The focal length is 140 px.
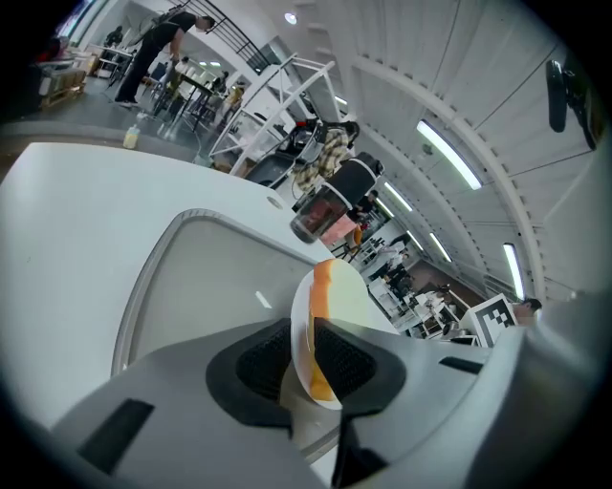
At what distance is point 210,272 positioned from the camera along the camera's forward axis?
12.3cm

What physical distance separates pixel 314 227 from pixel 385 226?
5.029m

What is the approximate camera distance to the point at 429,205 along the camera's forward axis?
310.4 centimetres

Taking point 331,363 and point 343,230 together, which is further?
point 343,230

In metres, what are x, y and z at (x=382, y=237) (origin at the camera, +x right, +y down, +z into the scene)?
(2.619, -0.280, 4.542)

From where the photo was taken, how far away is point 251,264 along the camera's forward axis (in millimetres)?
173

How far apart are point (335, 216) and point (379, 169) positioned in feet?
0.477

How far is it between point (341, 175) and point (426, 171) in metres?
3.675

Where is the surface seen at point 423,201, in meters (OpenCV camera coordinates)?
(3.277, -1.235, 3.247)

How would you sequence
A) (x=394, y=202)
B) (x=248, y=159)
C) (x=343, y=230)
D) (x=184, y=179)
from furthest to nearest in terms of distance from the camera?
(x=394, y=202), (x=343, y=230), (x=248, y=159), (x=184, y=179)

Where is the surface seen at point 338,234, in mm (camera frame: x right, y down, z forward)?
(529, -171, 2175)

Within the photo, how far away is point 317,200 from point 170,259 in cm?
28.6

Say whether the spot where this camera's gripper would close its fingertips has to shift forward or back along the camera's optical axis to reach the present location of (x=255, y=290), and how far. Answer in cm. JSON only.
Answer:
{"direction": "forward", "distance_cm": 3.9}

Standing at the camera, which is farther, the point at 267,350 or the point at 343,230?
the point at 343,230

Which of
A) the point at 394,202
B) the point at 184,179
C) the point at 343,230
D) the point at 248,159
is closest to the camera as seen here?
the point at 184,179

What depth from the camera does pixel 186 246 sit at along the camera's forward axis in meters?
0.119

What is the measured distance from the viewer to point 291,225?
35.5 centimetres

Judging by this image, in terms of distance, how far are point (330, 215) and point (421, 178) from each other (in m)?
3.785

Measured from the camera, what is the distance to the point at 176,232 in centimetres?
11.7

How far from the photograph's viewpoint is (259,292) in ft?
0.497

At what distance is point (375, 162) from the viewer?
269mm

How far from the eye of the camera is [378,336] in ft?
0.227

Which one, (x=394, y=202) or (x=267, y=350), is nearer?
(x=267, y=350)

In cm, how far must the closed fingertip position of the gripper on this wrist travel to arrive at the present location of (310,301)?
1.4

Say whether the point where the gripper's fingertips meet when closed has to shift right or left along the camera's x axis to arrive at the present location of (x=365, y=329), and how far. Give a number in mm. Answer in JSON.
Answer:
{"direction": "right", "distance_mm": 30}

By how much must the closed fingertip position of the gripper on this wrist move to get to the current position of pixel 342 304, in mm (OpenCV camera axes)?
(27, 1, 15)

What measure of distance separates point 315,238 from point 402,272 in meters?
5.334
